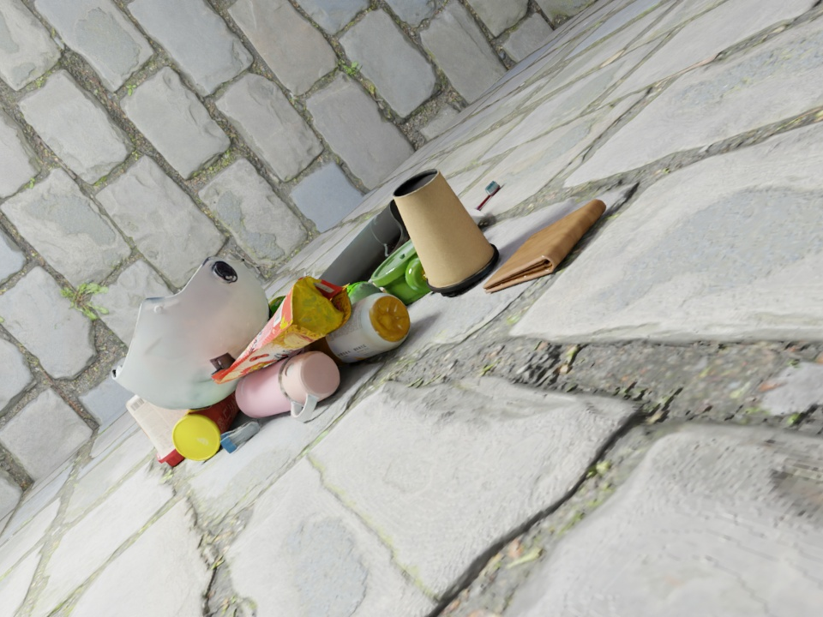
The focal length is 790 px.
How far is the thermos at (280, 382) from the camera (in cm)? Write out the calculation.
Edge pixels: (240, 410), (339, 370)
Actual span parallel to the image plane ≈ 13.6 cm
Apparent span = √((339 − 240)² + (410 − 370)²) = 107 px
Distance = focal length × actual span / apparent span = 790 × 13.6 / 107 = 100.4 cm
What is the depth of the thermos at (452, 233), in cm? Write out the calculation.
Edge pixels: (403, 183), (475, 285)
Actual span parallel to the image plane ≈ 14.7 cm
Apparent span = √((475 − 403)² + (285 − 183)²) = 125 px
Distance = focal length × actual span / apparent span = 790 × 14.7 / 125 = 92.9 cm
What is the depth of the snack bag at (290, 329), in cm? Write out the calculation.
Edge pixels: (314, 277), (220, 383)
Actual span parallel to the image plane ≈ 17.5 cm
Apparent span = √((314 − 220)² + (383 − 277)²) = 142 px
Distance = focal length × actual span / apparent span = 790 × 17.5 / 142 = 97.4 cm
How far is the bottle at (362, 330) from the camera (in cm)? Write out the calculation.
Edge pixels: (338, 361), (400, 300)
Actual span parallel to the image plane ≈ 10.8 cm
Apparent span = √((400 − 338)² + (361 − 300)²) = 87 px
Distance = focal length × actual span / apparent span = 790 × 10.8 / 87 = 98.1 cm
